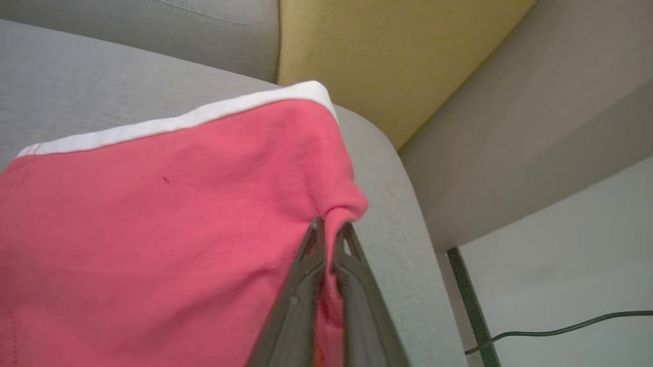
### How far away from the viewer does point (356, 150) sit? (Unit: millimeters)
306 mm

### How far away from the viewer does point (376, 75) sit? (Unit: millimeters)
404 mm

### How far away from the viewer does the yellow backrest seen at (387, 56) sit? (Unit: millimeters)
378 mm

### How far away from the viewer does point (352, 23) sit? (Unit: millimeters)
338 mm

### How far away from the viewer does point (85, 94) sit? (Unit: millimeters)
189 mm

### How far away from the viewer does point (477, 19) sit? (Unit: millimeters)
347 mm

### camera to point (211, 64) distance pls
(Unit: millimeters)
405 mm

### Less than 180 mm from the camera: is that where point (451, 60) is?
No

